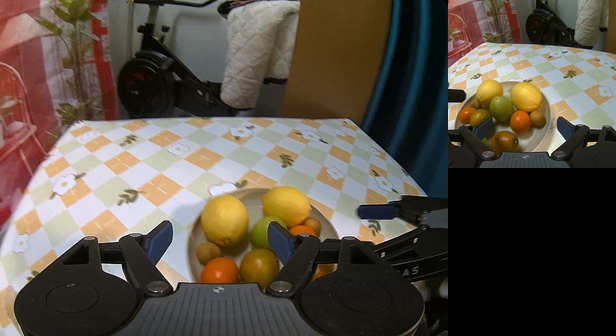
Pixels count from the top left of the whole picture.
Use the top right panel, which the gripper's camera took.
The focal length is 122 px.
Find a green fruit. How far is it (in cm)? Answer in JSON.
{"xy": [501, 110], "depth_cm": 21.2}
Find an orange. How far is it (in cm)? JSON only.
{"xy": [504, 142], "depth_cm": 16.4}
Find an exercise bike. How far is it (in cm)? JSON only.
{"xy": [542, 25], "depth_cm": 113.7}
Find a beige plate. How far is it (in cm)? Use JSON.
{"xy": [547, 106], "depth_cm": 21.9}
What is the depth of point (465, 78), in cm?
39.5
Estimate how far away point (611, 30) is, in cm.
43.5
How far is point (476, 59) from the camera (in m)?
0.499
